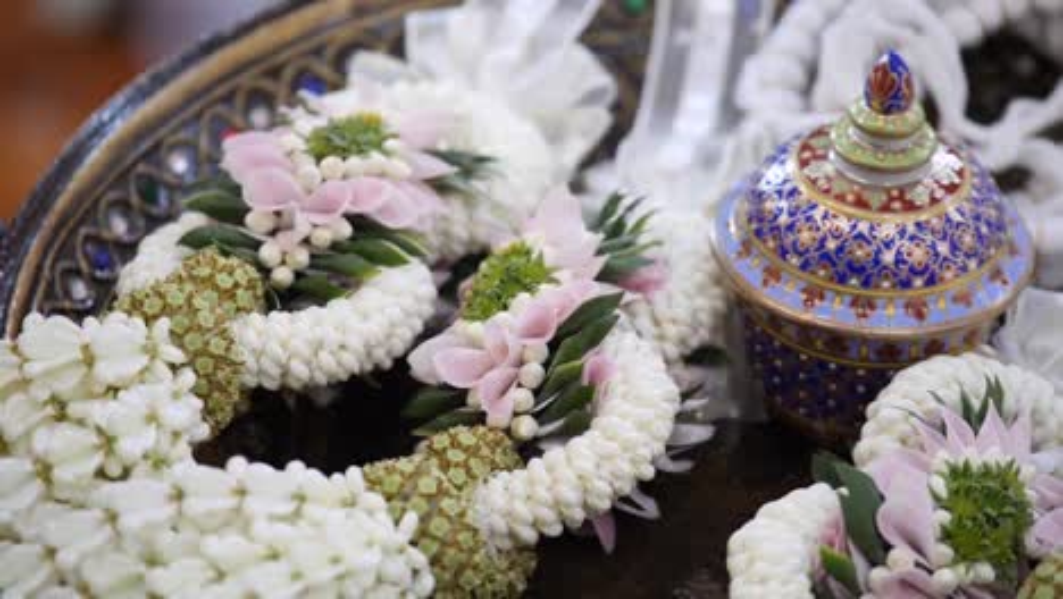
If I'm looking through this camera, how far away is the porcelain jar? 647 mm
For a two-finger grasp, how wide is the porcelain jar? 93 mm
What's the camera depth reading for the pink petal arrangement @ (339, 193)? 675 mm
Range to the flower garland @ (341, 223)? 671 mm
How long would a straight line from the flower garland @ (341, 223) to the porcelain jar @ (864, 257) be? 152 mm
